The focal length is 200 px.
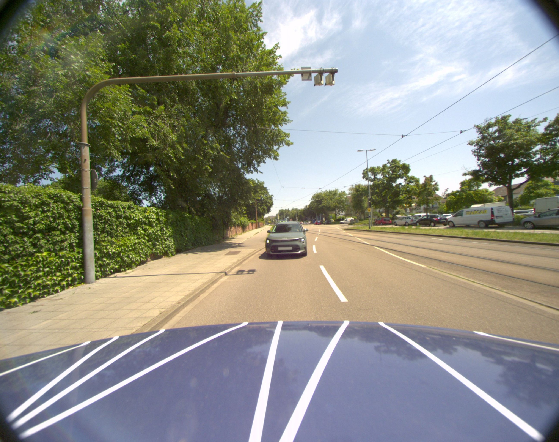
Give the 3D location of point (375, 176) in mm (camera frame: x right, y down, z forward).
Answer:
(18778, -9201, 38760)

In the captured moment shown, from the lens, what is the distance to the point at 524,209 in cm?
4031

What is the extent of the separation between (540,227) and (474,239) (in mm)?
9054

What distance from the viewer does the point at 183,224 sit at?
10678 mm

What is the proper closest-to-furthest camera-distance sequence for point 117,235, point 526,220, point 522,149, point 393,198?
1. point 117,235
2. point 526,220
3. point 522,149
4. point 393,198

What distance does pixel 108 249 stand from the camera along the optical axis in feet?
20.1

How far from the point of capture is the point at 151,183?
56.8ft

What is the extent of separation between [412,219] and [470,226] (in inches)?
282

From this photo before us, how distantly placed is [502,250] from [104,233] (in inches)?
578

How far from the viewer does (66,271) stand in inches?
190

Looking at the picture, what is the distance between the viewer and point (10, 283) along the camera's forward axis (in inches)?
148

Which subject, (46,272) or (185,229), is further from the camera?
(185,229)

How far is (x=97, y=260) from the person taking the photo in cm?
560

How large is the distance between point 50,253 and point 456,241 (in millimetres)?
16650

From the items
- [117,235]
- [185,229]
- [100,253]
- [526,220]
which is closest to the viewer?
[100,253]

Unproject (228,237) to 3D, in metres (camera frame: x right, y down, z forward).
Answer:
(-5.83, 1.64, 21.98)

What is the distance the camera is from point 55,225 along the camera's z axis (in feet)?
15.0

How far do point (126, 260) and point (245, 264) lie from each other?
3996 mm

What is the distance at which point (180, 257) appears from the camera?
10001 millimetres

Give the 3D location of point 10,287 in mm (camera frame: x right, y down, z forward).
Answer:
(-5172, 1222, 3764)

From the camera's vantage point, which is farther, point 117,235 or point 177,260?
point 177,260

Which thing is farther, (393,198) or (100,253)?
(393,198)

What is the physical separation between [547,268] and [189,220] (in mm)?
14442
